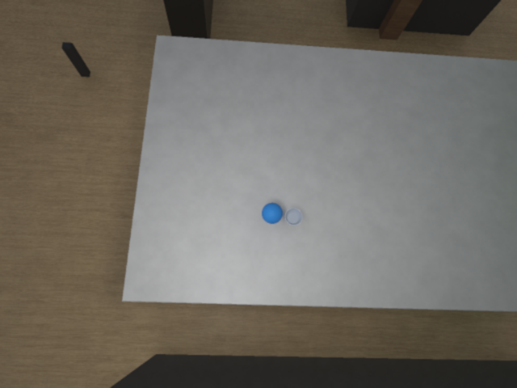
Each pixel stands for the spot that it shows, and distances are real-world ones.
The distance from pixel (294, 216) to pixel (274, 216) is 96 millimetres.
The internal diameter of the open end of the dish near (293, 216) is 53 millimetres.
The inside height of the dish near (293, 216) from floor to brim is 19 millimetres.
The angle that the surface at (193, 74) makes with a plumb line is 90°.
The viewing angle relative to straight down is 17°.
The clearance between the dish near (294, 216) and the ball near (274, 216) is 10 millimetres.
